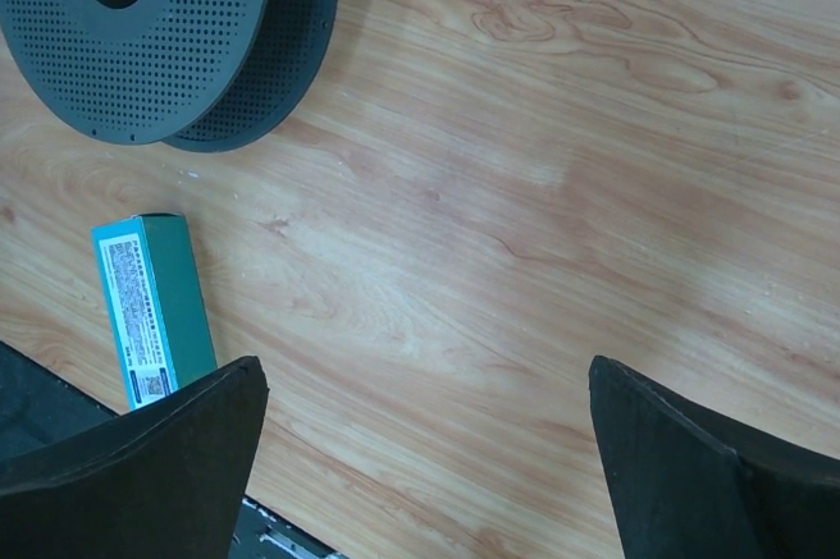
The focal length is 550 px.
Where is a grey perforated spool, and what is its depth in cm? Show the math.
Position in the image: (128, 63)
Endpoints: (23, 75), (314, 75)
Size in pixels = 314 − 23 = 291 px
True size ≈ 17.4 cm
Depth = focal length × true size / size in pixels = 550 × 17.4 / 291 = 32.9 cm
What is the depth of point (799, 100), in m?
0.254
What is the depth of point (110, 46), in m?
0.302
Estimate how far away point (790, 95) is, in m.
0.255
